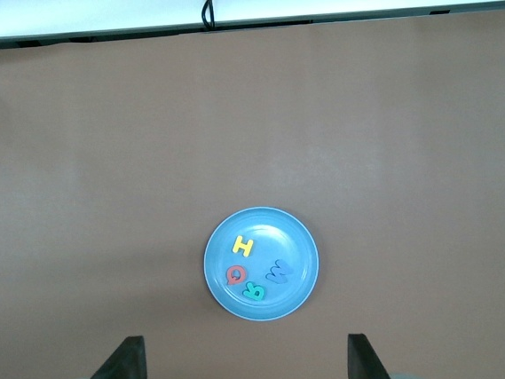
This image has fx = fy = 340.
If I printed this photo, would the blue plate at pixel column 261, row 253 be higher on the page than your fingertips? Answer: Yes.
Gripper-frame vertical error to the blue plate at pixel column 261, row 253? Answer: It's 2.4in down in the gripper's frame.
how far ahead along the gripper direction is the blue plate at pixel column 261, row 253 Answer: Close to 17.4in.
